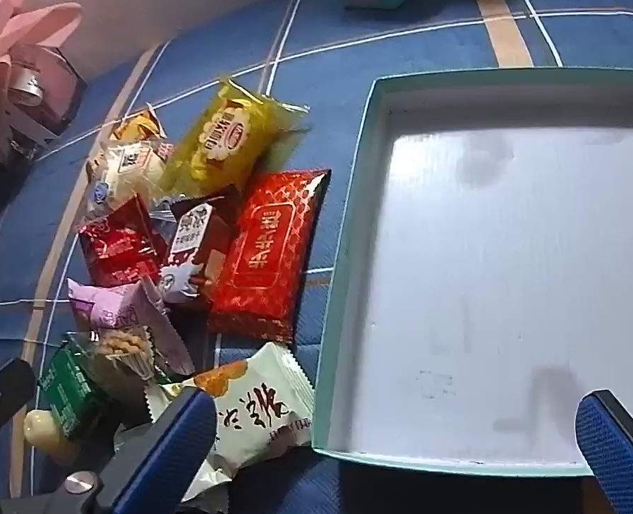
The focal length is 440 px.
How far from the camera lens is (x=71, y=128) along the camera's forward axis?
1.692ft

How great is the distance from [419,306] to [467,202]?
2.67 inches

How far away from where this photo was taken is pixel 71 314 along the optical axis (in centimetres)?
33.0

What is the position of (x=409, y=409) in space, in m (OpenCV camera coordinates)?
(0.043, 0.073, 0.195)

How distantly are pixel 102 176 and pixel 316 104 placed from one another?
0.179m

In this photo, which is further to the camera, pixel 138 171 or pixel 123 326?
pixel 138 171

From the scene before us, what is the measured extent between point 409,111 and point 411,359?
0.167 m

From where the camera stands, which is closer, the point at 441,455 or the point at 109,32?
the point at 441,455

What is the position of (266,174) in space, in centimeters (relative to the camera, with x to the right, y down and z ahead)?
(-3.6, -5.8, 30.4)

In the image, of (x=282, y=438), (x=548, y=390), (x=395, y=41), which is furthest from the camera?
(x=395, y=41)

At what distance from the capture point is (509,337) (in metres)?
0.192

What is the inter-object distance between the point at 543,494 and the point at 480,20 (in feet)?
1.153

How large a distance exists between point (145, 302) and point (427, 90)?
0.723ft

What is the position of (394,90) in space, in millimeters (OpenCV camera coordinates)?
(49, -111, 269)

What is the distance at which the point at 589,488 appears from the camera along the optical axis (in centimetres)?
14.3

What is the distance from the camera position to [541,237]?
0.208 metres

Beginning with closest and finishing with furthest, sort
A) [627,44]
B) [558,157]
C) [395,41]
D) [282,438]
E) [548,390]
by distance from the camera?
[548,390] < [282,438] < [558,157] < [627,44] < [395,41]

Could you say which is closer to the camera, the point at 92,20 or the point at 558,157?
the point at 558,157

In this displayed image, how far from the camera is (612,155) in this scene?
0.692 feet

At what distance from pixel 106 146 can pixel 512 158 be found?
13.49 inches

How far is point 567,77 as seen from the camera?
22.5 cm

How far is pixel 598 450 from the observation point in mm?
77

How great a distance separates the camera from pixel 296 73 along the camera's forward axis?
35.7 centimetres
